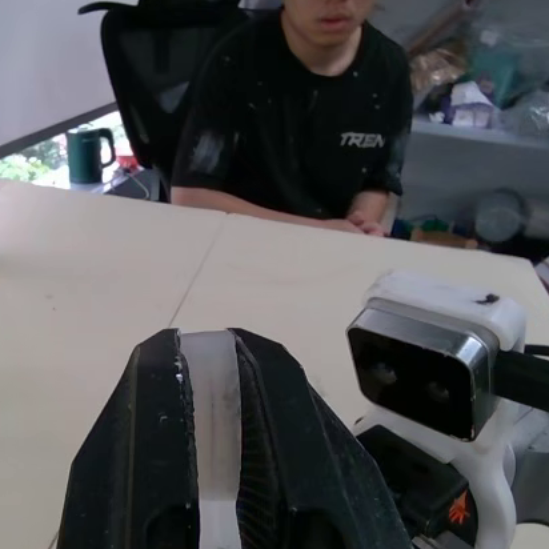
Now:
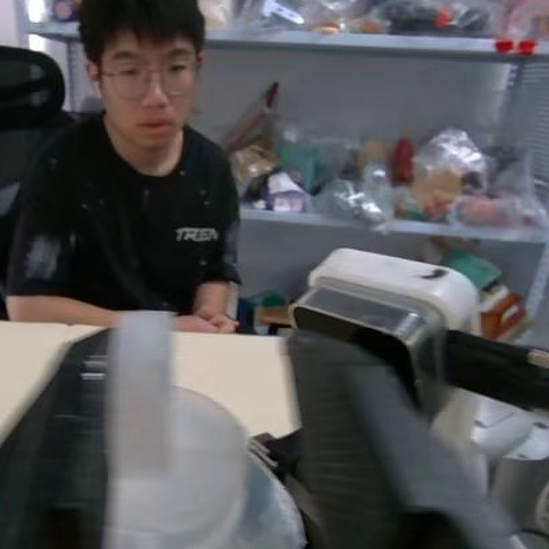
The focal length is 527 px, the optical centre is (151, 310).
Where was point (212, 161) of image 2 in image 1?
[389, 63]
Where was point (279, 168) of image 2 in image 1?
[467, 77]
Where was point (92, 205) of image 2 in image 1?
[259, 105]
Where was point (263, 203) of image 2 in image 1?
[441, 115]
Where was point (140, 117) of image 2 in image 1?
[318, 12]
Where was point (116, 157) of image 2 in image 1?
[289, 55]
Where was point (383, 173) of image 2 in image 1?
out of view
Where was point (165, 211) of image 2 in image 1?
[332, 114]
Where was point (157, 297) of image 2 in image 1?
[313, 203]
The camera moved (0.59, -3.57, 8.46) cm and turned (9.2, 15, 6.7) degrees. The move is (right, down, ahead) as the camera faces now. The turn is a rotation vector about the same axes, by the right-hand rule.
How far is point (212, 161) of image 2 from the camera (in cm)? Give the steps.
Match in image 1: (389, 63)
Lens distortion: too large to triangulate
Estimated depth ≈ 95.9 cm
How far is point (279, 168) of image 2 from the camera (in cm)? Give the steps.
Match in image 1: (467, 77)
Lens distortion: too large to triangulate
Estimated depth ≈ 149.6 cm
